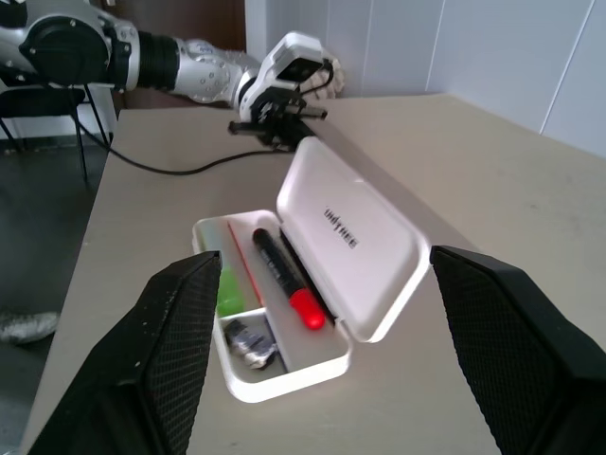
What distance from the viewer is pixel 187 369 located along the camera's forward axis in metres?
0.07

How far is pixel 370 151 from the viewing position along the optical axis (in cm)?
60.3

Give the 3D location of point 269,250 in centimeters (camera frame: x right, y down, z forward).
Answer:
(-2.7, 2.2, 34.9)

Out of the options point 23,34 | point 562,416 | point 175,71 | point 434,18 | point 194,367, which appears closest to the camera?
point 562,416

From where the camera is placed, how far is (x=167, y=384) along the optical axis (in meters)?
0.06

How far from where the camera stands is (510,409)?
6.7cm

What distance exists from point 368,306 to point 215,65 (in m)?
0.31

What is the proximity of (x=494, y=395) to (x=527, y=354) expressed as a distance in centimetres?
1.4

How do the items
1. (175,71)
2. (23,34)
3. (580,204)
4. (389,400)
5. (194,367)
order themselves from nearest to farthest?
(194,367), (389,400), (23,34), (175,71), (580,204)

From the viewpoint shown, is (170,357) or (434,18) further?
(434,18)

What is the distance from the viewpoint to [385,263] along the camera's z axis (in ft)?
0.83

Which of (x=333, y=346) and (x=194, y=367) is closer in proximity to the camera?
(x=194, y=367)

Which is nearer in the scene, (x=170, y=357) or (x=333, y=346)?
(x=170, y=357)

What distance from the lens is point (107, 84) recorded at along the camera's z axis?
0.36m

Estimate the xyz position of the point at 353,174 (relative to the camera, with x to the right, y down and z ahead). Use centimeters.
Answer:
(4.4, -4.1, 29.4)

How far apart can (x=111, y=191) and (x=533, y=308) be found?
48.0cm

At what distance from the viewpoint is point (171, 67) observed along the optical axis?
38.4cm

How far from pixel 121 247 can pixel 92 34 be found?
0.19 m

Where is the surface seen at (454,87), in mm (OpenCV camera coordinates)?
(379, -338, 900)

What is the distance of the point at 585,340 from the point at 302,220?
0.998 feet

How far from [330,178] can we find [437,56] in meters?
0.80

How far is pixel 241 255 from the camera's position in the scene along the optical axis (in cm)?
34.7

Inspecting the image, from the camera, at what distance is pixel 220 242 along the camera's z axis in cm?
35.5
